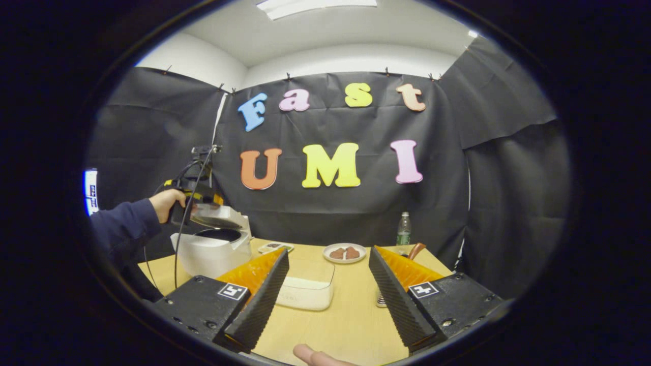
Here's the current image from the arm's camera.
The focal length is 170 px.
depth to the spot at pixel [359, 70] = 105 centimetres.
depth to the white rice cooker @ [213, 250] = 34 centimetres.
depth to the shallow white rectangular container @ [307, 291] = 30 centimetres.
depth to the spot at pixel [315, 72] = 110 centimetres.
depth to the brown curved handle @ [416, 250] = 35 centimetres.
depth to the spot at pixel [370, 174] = 93 centimetres.
